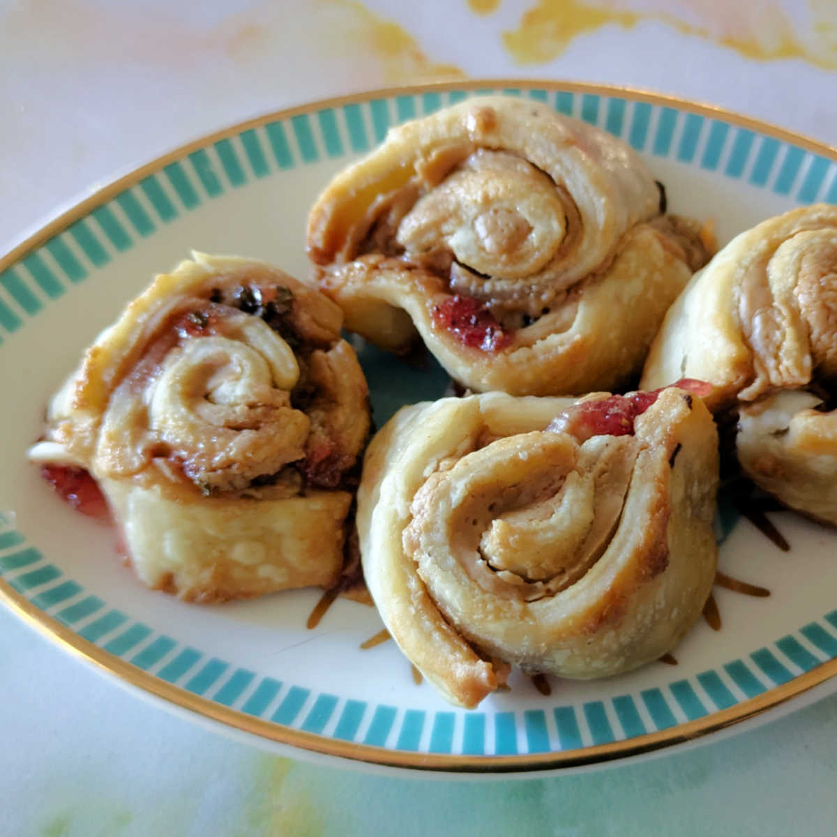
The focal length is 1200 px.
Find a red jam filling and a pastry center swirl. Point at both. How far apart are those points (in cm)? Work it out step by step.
Red jam filling: pixel (616, 411), depth ≈ 18.0 cm
Pastry center swirl: pixel (522, 513), depth ≈ 17.3 cm
Gap across the image ≈ 2.1 cm
Depth gap = 18.0 - 17.3 = 0.7 cm
Distance = √(gap across the image² + depth gap²) = √(2.1² + 0.7²) = 2.2 cm
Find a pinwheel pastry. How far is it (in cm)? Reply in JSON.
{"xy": [506, 247], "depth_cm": 20.3}
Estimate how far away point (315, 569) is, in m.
0.20
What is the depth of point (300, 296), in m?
0.21
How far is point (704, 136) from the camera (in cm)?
22.9
